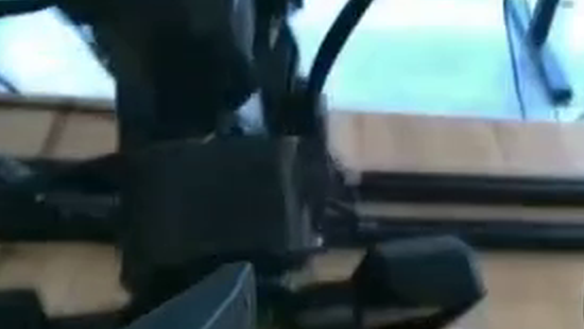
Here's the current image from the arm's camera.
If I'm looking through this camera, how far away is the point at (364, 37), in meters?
2.598 meters

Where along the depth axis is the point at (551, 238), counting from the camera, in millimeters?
542 millimeters

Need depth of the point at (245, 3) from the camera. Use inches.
8.5 inches

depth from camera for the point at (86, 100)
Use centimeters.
65.8 centimeters

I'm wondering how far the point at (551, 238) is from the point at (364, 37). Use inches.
83.8 inches

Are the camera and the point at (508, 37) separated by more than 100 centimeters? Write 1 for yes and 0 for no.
1

